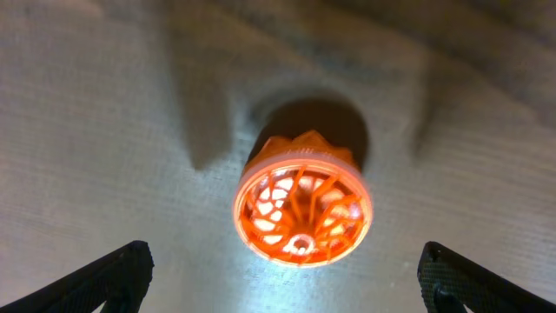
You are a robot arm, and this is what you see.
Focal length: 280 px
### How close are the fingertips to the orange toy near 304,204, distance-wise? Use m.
0.02 meters

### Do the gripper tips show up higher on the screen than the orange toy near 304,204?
no

